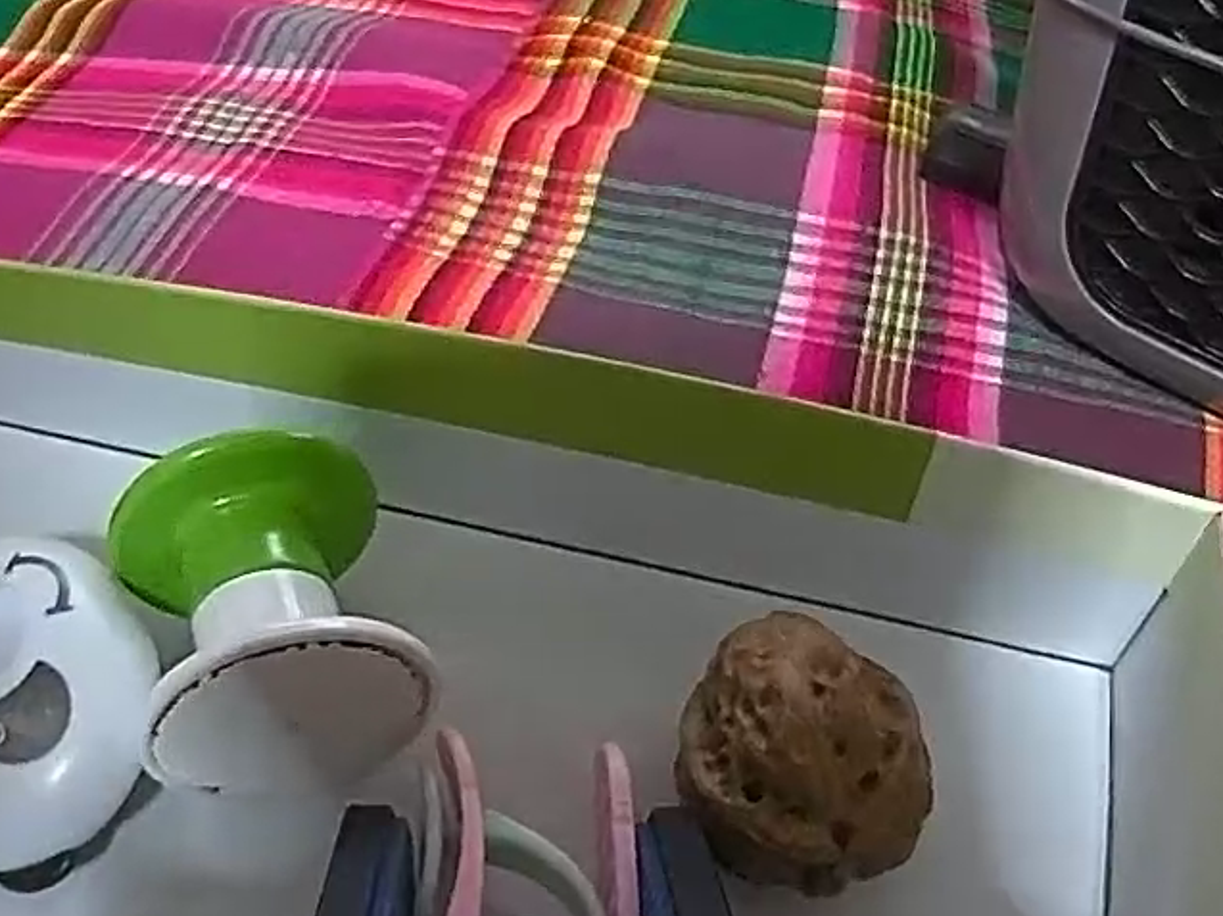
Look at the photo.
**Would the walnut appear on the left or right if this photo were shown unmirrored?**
Right.

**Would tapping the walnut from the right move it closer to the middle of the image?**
Yes.

